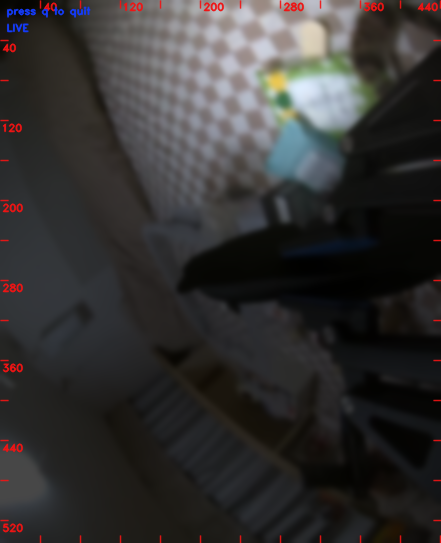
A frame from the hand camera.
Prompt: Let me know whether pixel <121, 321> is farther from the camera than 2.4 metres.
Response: nope

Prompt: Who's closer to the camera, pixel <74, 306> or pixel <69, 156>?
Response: pixel <69, 156>

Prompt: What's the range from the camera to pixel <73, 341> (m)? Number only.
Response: 1.068

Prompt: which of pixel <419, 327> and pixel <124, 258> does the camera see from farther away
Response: pixel <124, 258>

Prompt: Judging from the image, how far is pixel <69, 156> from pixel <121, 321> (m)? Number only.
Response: 0.956

